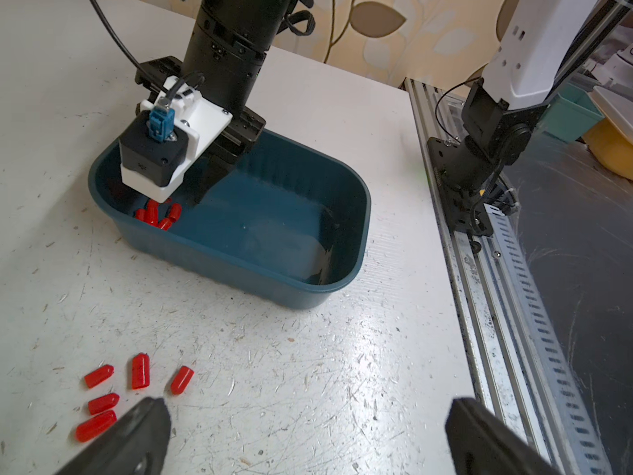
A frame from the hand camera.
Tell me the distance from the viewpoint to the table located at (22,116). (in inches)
12.9
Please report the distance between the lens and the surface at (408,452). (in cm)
25.2
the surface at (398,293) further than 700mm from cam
No
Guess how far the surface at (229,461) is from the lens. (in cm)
21.4
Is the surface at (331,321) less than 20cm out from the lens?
No
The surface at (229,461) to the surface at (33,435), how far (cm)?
13.0
